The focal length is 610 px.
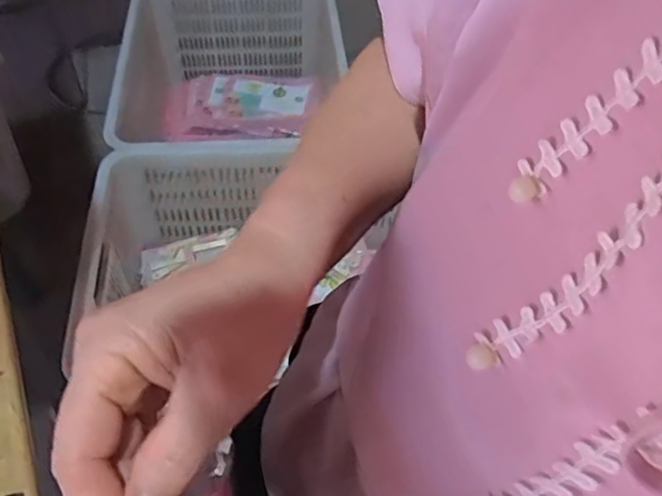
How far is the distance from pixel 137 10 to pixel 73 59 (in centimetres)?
38.2

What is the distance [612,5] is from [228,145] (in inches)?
33.98

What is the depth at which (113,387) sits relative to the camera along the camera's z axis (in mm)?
210

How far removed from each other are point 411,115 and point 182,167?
2.366 ft

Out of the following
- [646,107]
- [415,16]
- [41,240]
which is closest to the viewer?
[646,107]

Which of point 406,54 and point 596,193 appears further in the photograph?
point 406,54

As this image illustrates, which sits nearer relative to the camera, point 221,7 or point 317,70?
point 221,7

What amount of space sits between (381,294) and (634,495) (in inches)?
5.65

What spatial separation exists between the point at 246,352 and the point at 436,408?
89 mm

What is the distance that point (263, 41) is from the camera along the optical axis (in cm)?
151.2

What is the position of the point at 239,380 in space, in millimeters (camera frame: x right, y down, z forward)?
(-33, 48, 221)

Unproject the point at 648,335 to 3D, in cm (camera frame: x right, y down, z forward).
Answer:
(8.8, 2.4, 16.8)

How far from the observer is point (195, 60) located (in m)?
1.485

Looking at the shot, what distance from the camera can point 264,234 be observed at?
258 mm

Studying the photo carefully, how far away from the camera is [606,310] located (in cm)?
18.2

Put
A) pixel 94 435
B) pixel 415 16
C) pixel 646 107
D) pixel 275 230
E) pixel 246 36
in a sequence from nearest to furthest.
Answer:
1. pixel 646 107
2. pixel 94 435
3. pixel 275 230
4. pixel 415 16
5. pixel 246 36

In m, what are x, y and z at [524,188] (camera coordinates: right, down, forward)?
(0.070, -0.022, 0.221)

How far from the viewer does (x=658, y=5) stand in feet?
0.590

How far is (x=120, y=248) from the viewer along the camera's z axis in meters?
1.065

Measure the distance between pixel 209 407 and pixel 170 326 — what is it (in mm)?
32

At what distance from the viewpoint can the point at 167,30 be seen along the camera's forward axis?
1377 millimetres

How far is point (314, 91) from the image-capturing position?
1541 millimetres

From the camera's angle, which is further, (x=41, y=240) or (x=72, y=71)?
(x=72, y=71)
